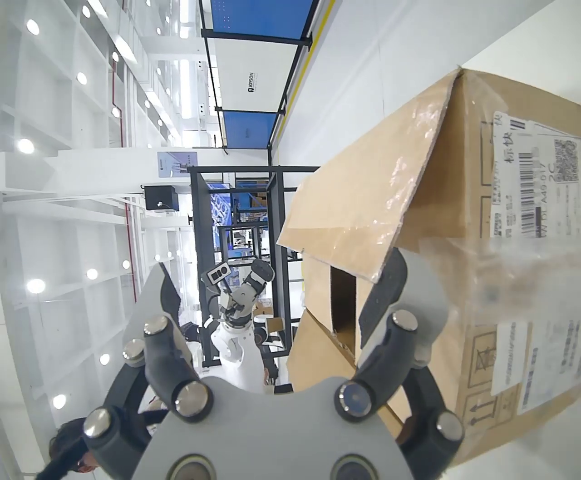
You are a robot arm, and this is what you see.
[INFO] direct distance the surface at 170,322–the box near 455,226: 5.4 in
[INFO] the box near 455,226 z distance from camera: 4.3 in
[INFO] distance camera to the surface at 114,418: 2.4 in
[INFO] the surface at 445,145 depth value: 4.3 in
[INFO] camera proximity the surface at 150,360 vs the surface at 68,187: The surface at 150,360
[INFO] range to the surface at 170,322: 3.1 in
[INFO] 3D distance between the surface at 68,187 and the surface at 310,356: 172.2 in
